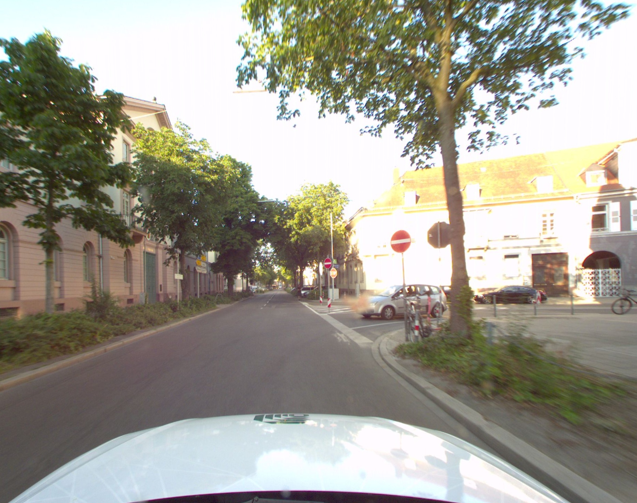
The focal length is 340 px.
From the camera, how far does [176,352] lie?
7.77 m

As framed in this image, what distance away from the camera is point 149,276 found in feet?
93.0

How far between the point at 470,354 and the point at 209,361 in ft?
15.6

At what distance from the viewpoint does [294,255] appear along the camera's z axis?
168 feet

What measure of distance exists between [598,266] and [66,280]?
4162 centimetres

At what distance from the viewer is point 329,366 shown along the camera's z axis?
6.09 meters

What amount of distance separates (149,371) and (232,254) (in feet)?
104

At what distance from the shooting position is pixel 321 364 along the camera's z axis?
6.18 metres

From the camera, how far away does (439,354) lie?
238 inches

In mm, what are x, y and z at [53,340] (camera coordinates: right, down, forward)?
(-6086, 1988, 6866)

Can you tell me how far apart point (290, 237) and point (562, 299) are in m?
28.1

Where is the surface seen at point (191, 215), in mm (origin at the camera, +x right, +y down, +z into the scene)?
(-7323, -1994, 18645)

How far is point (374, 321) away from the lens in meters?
13.8

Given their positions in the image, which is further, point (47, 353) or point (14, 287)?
point (14, 287)

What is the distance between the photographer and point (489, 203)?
32272mm

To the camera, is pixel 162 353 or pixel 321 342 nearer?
pixel 162 353

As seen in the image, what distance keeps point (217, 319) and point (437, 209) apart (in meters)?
24.4

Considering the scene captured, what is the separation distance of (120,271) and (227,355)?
18520mm

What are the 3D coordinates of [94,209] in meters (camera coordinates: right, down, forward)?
(-6.00, -1.12, 8.43)

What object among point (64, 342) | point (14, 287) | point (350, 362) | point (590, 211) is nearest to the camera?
point (350, 362)

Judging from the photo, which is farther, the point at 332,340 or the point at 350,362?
the point at 332,340

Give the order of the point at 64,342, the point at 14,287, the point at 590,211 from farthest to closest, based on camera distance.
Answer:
the point at 590,211, the point at 14,287, the point at 64,342

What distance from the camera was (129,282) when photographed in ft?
76.2
